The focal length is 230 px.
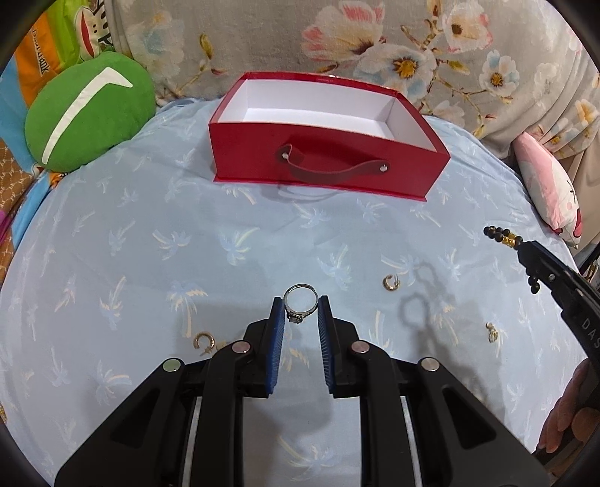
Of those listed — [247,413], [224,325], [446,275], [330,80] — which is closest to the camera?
[247,413]

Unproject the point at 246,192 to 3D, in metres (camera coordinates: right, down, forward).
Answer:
(-0.070, -0.066, 0.289)

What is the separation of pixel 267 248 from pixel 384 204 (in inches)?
7.03

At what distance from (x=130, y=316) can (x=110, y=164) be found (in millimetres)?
334

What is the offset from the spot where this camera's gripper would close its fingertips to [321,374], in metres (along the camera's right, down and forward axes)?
(0.018, 0.072, 0.037)

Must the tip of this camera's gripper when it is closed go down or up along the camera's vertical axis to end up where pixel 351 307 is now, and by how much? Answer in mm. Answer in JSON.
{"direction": "down", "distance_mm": 26}

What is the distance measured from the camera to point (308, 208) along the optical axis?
0.28 meters

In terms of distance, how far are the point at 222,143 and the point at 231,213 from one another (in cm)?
8.9

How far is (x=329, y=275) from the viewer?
8.94 inches

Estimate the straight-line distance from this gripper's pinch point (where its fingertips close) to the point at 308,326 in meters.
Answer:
0.07

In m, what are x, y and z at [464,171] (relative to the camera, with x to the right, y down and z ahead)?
(0.393, -0.172, 0.433)

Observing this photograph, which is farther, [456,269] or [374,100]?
[374,100]

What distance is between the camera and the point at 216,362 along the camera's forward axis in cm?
6.5

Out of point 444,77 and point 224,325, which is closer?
point 224,325

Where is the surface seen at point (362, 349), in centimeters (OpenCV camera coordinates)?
(2.2, 3.8, 7.5)

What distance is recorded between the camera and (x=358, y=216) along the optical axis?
28.5cm

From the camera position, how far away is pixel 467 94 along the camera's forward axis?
42.4 cm

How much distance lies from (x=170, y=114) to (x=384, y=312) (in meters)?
0.56

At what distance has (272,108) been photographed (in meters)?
0.43

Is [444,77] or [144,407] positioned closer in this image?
[144,407]

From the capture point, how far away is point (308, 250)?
0.24 m

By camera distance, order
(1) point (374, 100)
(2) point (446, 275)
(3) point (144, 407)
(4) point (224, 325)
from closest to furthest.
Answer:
(3) point (144, 407)
(4) point (224, 325)
(2) point (446, 275)
(1) point (374, 100)

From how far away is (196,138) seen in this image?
0.36 metres

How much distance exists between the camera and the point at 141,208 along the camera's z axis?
0.25 metres

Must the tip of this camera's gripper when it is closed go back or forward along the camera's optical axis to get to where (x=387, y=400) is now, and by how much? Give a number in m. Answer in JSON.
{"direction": "back", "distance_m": 0.081}

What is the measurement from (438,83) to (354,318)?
2.093 ft

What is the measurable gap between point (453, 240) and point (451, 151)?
311mm
